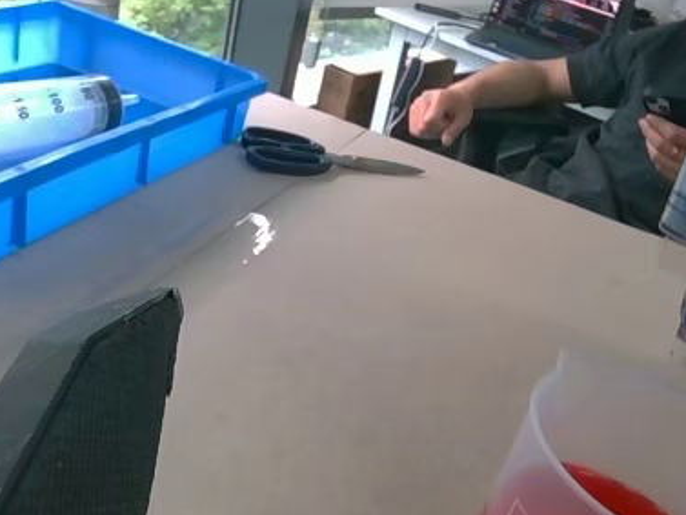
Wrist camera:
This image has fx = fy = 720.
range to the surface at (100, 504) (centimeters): 7.2
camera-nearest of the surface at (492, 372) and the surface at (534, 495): surface at (534, 495)
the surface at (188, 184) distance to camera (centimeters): 56.2
